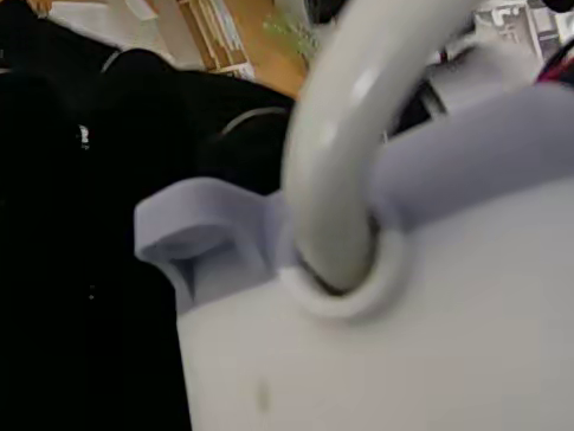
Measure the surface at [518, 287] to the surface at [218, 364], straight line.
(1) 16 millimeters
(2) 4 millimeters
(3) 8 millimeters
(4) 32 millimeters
(4) 32 millimeters

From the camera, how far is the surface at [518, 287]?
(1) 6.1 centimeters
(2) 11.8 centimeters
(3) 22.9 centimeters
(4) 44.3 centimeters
(1) 6.1 centimeters

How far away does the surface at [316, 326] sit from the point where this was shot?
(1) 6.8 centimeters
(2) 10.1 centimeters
(1) 6.8 centimeters

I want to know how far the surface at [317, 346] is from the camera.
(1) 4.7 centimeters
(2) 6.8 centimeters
(2) 6.8 centimeters

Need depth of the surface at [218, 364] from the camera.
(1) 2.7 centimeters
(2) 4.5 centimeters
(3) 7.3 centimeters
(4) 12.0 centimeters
(3) 7.3 centimeters

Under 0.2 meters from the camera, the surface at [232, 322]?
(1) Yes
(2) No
(1) Yes

